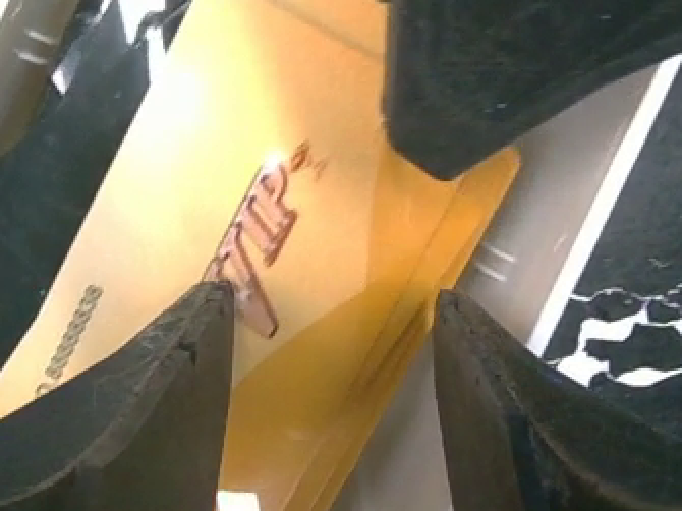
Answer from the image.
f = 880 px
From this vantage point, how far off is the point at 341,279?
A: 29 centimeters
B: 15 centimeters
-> B: 15 centimeters
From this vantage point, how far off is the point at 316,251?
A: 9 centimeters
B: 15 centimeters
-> B: 15 centimeters
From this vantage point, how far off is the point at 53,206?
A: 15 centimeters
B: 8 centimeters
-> A: 15 centimeters
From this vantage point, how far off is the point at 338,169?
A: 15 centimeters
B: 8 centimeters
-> A: 15 centimeters
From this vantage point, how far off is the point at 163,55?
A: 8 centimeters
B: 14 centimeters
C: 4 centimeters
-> B: 14 centimeters
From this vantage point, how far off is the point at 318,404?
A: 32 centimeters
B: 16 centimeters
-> B: 16 centimeters
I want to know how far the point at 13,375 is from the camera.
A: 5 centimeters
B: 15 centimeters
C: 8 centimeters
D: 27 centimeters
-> B: 15 centimeters
